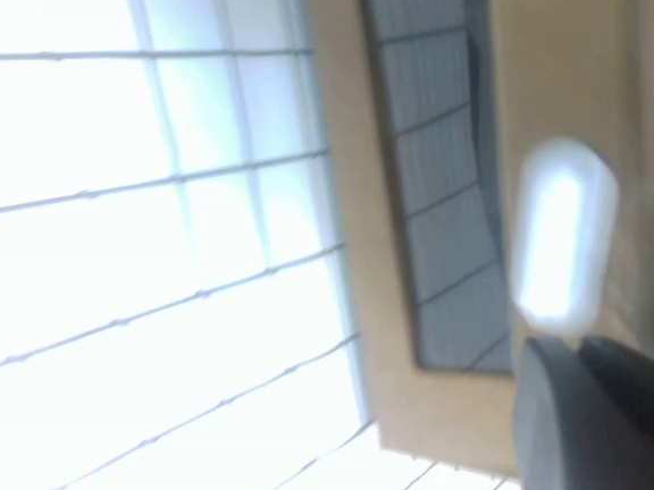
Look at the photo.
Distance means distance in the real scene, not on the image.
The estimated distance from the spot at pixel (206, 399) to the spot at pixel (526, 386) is 19 cm.
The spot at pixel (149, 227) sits 26 cm from the camera.
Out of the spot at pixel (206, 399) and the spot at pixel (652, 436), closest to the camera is the spot at pixel (652, 436).
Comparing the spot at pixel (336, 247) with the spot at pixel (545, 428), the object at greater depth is the spot at pixel (336, 247).
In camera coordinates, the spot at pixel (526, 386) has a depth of 11 cm.
